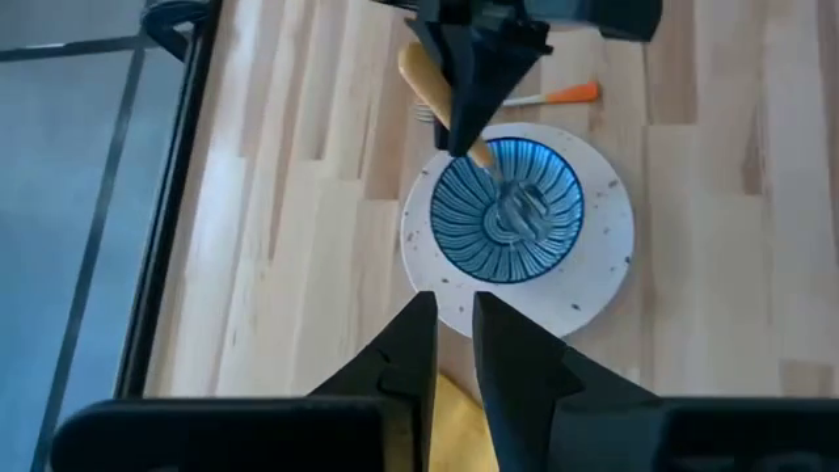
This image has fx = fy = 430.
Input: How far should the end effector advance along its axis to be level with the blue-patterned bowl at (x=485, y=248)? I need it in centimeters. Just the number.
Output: 25.3
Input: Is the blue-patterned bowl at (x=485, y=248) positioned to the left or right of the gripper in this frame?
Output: right
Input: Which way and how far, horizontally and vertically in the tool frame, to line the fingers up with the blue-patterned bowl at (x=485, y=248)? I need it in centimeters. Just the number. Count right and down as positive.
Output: (4.4, 7.9)
